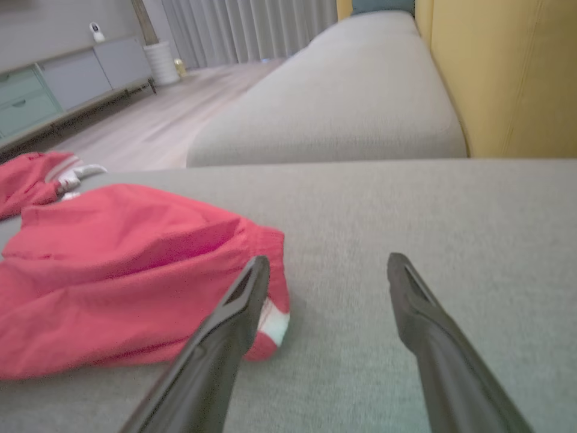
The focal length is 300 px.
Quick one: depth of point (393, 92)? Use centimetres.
Depth: 60.8 centimetres.
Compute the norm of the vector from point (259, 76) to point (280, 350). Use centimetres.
About 308.1 centimetres.
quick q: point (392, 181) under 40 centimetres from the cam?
Yep.
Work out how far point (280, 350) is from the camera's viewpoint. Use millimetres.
171 millimetres.
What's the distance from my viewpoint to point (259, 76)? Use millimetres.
Depth: 2912 millimetres.
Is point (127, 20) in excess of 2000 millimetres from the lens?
Yep.
